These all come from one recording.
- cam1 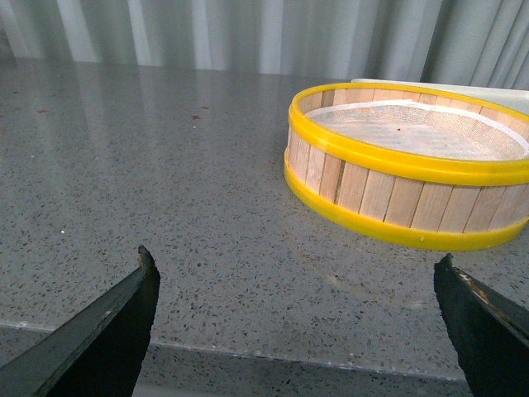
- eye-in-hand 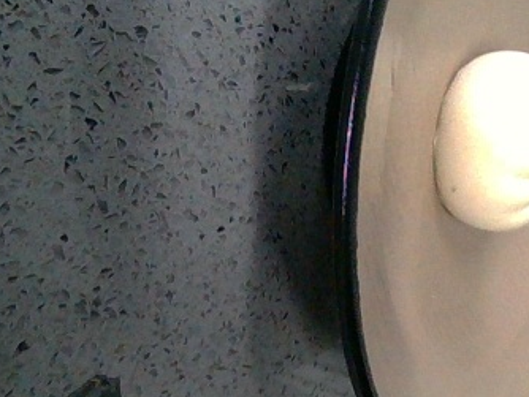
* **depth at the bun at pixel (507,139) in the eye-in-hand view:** 0.183 meters
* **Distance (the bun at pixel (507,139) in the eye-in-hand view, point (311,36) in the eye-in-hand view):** 0.065 meters
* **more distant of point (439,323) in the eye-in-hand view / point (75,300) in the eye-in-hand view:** point (439,323) in the eye-in-hand view
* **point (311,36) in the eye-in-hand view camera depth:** 0.183 meters
